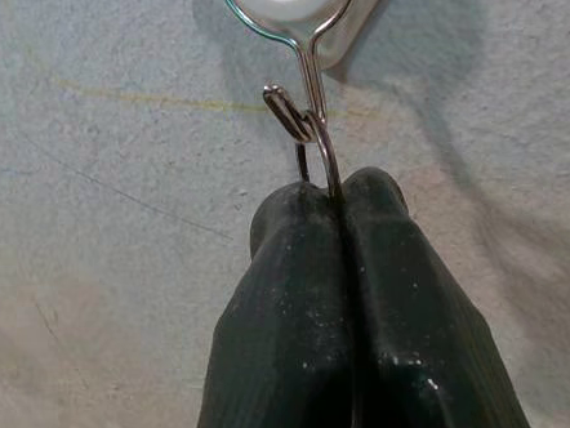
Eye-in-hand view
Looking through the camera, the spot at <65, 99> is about 17 cm away.
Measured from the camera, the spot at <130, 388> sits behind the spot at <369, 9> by 14 cm.
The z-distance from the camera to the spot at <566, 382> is 14 cm.
